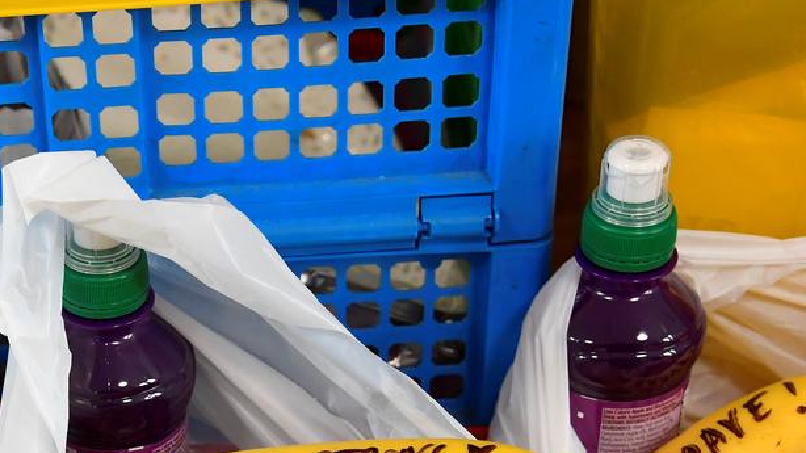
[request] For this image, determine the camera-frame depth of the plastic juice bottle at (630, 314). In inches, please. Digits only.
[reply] 32.2
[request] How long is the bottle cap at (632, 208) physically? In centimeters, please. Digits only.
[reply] 4.6
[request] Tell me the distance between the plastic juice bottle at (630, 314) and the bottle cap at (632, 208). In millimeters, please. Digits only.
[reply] 47
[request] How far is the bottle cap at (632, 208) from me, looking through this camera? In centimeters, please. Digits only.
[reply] 78.6
